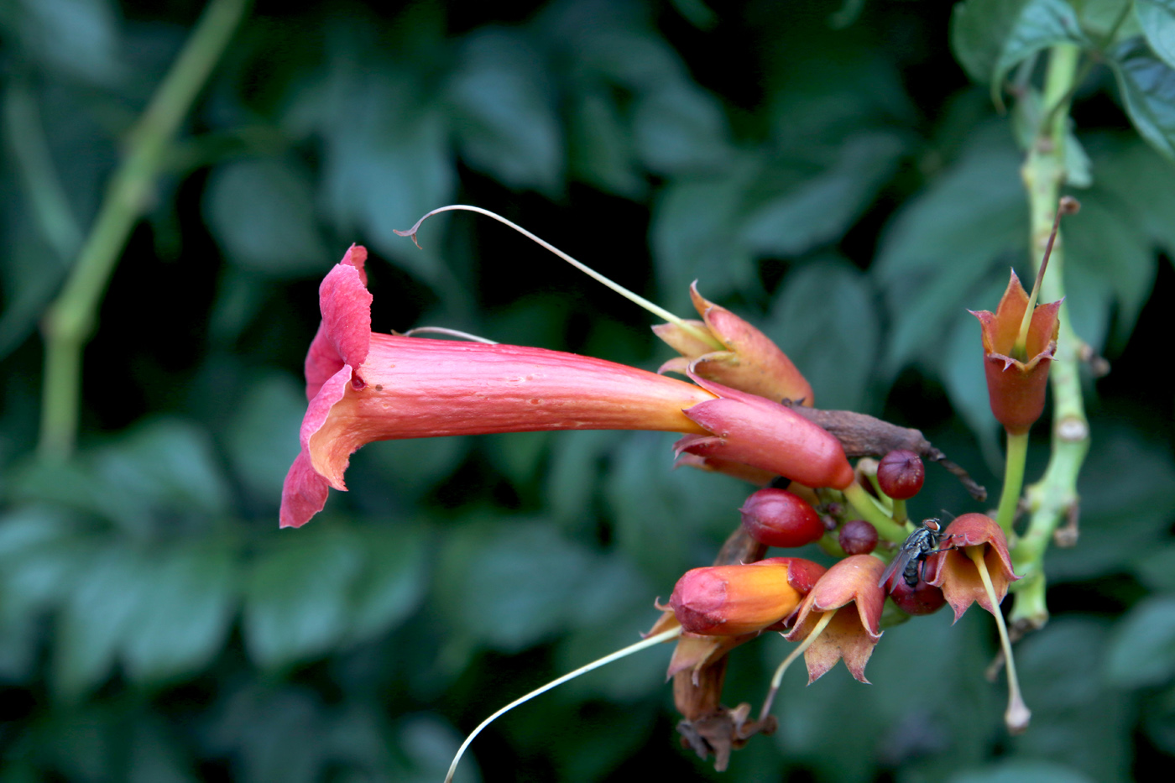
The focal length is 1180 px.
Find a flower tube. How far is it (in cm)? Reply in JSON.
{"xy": [511, 401], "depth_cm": 16.9}
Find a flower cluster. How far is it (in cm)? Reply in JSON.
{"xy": [710, 440], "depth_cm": 16.6}
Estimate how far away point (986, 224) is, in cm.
24.6
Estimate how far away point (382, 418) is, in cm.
16.7
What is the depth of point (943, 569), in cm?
15.3
